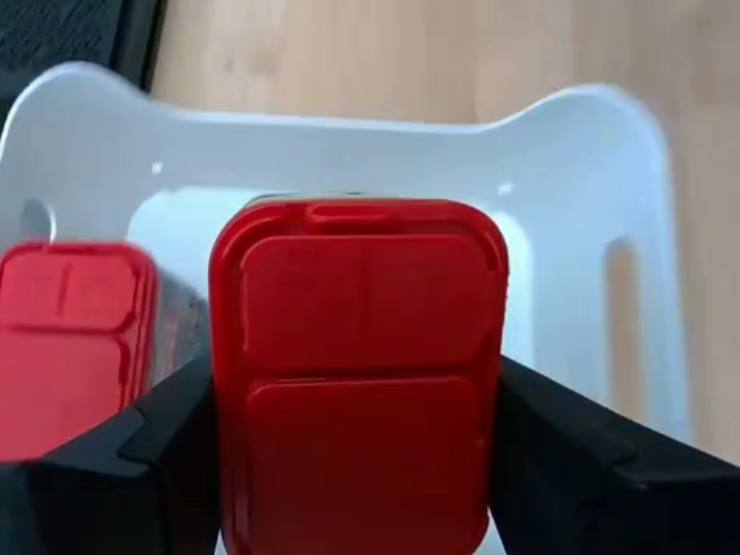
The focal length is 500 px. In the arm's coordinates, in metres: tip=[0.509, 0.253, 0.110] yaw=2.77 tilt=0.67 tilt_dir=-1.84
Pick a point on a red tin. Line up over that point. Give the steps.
Red tin: pixel (358, 370)
Spot straight below the gripper: (350, 369)
Error right in the picture ~ 0.001 m
Error up in the picture ~ -0.005 m
Picture right, in the arm's axes = (cos(yaw), sin(yaw)) = (cos(2.77), sin(2.77)) = (-0.932, 0.363)
Picture up, in the arm's axes = (-sin(yaw), cos(yaw)) = (-0.363, -0.932)
Move = error right * picture right + error up * picture up = 0.001 * (-0.932, 0.363) + (-0.005) * (-0.363, -0.932) = (0.001, 0.005) m
Goal = tip + move = (0.509, 0.253) + (0.001, 0.005) = (0.510, 0.258) m
Length of the move = sqrt(0.001**2 + 0.005**2) = 0.005 m
Lined up before the move (within 0.02 m)? 0.005 < 0.02, so yes
